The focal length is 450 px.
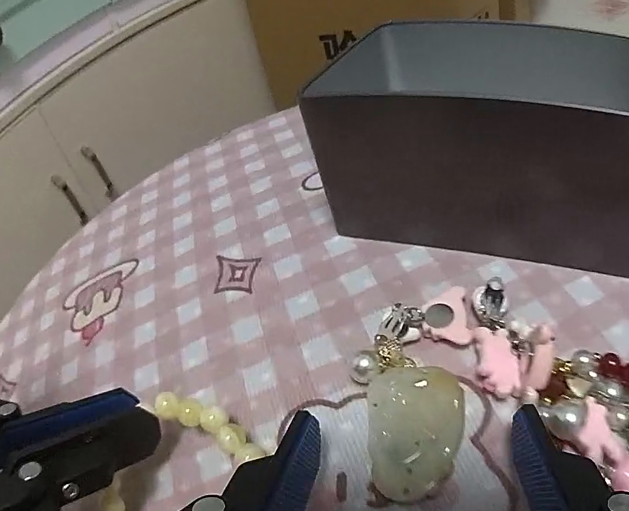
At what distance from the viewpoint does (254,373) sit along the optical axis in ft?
0.523

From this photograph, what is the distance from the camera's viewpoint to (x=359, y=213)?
18.5cm

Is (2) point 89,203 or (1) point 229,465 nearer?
(1) point 229,465

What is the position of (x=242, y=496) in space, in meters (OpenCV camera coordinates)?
(-0.018, 0.050, 0.084)

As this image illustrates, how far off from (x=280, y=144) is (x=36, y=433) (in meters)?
0.217

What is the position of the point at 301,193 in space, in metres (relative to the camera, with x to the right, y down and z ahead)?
(-0.007, -0.033, 0.233)

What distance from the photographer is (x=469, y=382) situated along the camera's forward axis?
13.2 centimetres

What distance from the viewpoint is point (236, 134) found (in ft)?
1.027

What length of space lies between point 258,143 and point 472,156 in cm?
18.0

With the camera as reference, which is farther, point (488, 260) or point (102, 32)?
point (102, 32)

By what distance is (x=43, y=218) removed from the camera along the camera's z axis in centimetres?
62.9

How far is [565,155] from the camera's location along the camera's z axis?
4.79 inches

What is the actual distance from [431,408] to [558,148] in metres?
0.090

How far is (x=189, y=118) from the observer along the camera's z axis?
85.4cm

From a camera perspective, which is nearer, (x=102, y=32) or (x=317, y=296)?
(x=317, y=296)

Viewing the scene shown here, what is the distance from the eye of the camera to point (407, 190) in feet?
0.536

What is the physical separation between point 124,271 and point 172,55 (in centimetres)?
69.4

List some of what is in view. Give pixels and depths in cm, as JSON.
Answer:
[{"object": "grey box", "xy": [506, 173], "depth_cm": 13.8}, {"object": "pale green pendant", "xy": [416, 437], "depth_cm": 11.8}]
